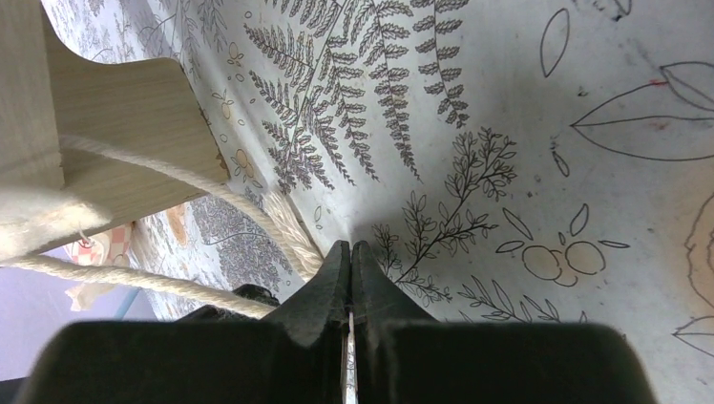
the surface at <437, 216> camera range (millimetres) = 119
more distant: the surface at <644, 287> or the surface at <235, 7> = surface at <235, 7>
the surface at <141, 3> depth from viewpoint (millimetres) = 232
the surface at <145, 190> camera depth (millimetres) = 197
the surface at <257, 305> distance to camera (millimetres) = 163
